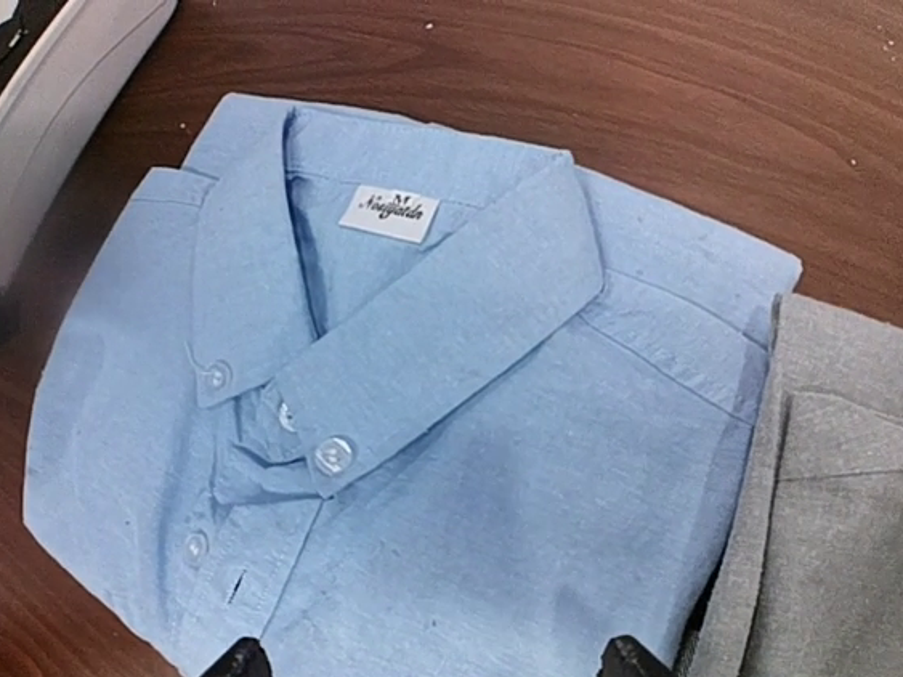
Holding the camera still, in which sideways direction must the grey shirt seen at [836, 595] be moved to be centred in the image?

left

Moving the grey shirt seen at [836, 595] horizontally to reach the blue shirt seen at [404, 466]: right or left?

left

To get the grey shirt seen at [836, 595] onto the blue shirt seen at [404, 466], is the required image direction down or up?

up

